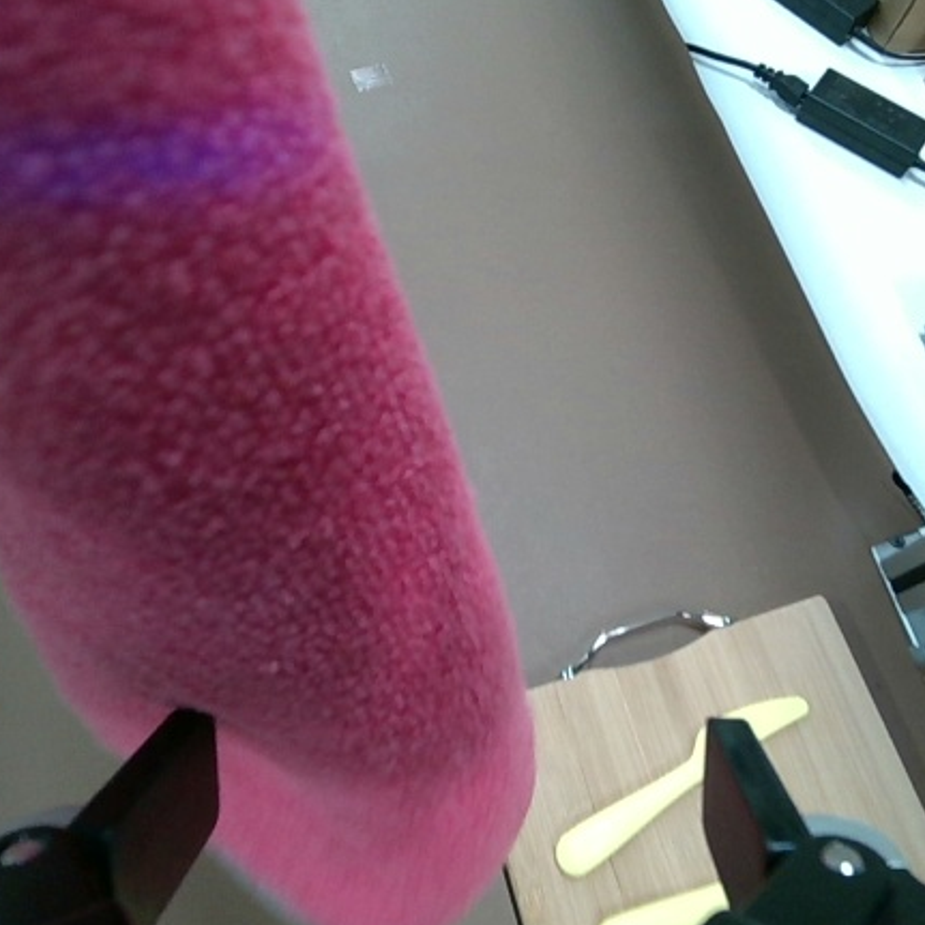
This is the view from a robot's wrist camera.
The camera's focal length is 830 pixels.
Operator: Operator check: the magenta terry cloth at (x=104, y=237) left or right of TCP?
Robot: left
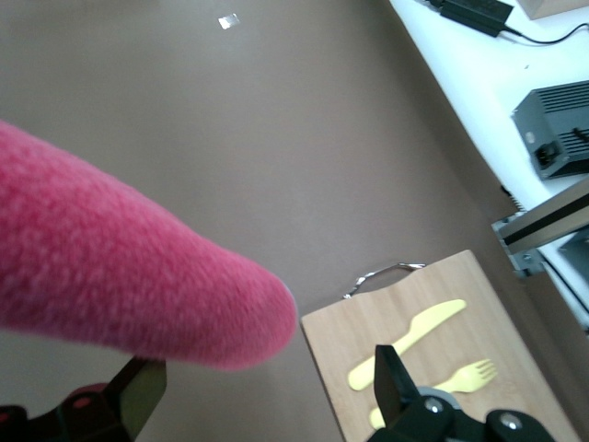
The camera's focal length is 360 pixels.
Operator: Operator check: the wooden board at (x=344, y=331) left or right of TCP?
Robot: right
